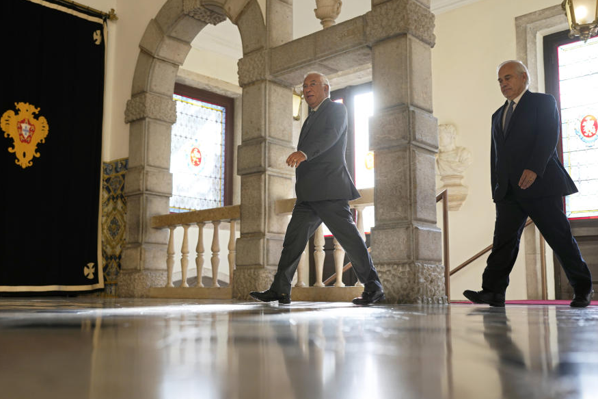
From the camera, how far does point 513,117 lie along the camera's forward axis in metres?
3.49

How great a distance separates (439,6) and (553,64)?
1902mm

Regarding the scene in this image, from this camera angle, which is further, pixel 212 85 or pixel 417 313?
pixel 212 85

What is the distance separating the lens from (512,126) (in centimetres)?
349

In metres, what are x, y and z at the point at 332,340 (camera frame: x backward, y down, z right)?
(-1.00, 0.24, 0.06)

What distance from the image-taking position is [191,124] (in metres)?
10.7

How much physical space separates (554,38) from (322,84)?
568 cm

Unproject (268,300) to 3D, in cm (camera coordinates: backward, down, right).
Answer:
(-372, 63, -19)

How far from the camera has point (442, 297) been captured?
4.27 m

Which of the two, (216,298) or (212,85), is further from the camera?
(212,85)

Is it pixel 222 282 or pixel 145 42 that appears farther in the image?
pixel 222 282

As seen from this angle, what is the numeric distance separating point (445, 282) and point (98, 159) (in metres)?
4.80

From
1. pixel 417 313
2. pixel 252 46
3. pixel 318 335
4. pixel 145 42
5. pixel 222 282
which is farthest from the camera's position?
pixel 222 282

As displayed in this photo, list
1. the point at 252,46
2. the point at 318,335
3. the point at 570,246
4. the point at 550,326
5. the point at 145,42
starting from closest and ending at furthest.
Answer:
the point at 318,335, the point at 550,326, the point at 570,246, the point at 252,46, the point at 145,42

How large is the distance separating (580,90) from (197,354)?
850cm

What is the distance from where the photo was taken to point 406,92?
14.3 ft

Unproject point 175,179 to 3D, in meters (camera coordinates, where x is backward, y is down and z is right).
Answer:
(-10.31, -0.34, -2.15)

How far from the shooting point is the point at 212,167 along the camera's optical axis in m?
10.9

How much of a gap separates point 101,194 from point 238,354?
722cm

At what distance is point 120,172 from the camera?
7.47 meters

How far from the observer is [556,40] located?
27.2ft

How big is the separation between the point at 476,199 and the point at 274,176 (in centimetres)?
400

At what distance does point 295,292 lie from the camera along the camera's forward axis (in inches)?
200
